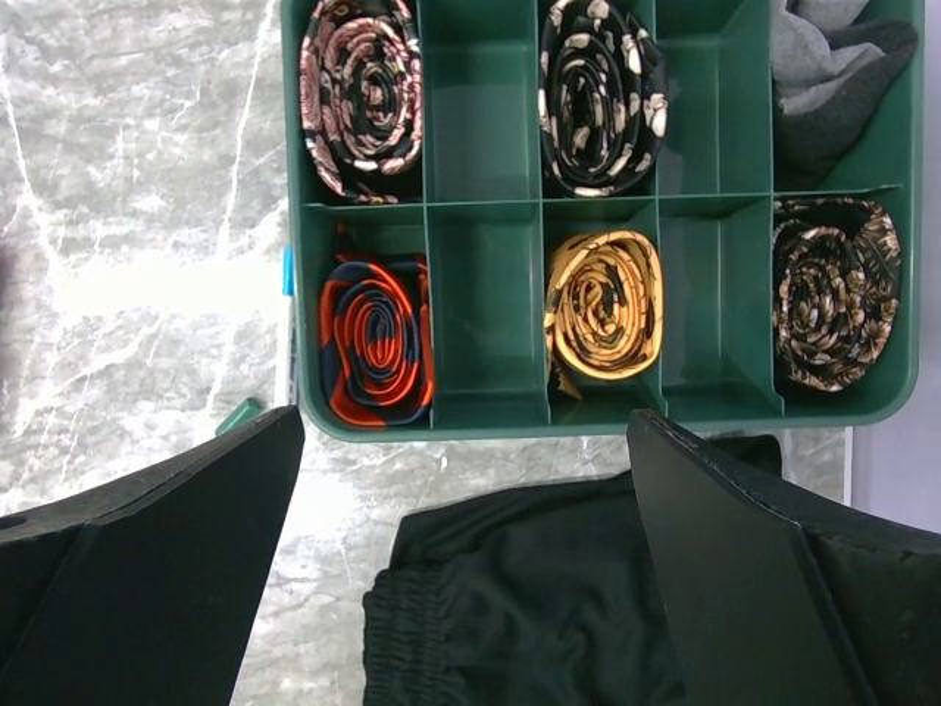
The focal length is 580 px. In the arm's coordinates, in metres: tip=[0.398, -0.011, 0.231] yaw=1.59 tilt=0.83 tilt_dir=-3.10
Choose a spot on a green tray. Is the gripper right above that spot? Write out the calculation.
Green tray: pixel (478, 309)
Where the gripper would land: (482, 365)
Offset right in the picture ≈ -0.002 m
Offset up in the picture ≈ 0.035 m
Picture right, in the arm's axes = (cos(yaw), sin(yaw)) = (cos(1.59), sin(1.59)) = (-0.019, 1.000)
Picture up, in the arm's axes = (-sin(yaw), cos(yaw)) = (-1.000, -0.019)
Move = offset right × picture right + offset up × picture up = -0.002 × (-0.019, 1.000) + 0.035 × (-1.000, -0.019) = (-0.035, -0.003) m
Target = tip + move = (0.398, -0.011) + (-0.035, -0.003) = (0.363, -0.014) m
Length of the move = √((-0.035)² + (-0.003)²) = 0.035 m
Lined up (within 0.02 m)? 0.035 ≥ 0.02, so no
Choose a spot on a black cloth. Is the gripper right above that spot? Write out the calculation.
Black cloth: pixel (559, 590)
Where the gripper would land: (482, 365)
Offset right in the picture ≈ 0.047 m
Offset up in the picture ≈ -0.134 m
Picture right, in the arm's axes = (cos(yaw), sin(yaw)) = (cos(1.59), sin(1.59)) = (-0.019, 1.000)
Picture up, in the arm's axes = (-sin(yaw), cos(yaw)) = (-1.000, -0.019)
Move = offset right × picture right + offset up × picture up = 0.047 × (-0.019, 1.000) + (-0.134) × (-1.000, -0.019) = (0.133, 0.050) m
Target = tip + move = (0.398, -0.011) + (0.133, 0.050) = (0.531, 0.039) m
Length of the move = √(0.133² + 0.050²) = 0.142 m
Lined up (within 0.02 m)? 0.142 ≥ 0.02, so no
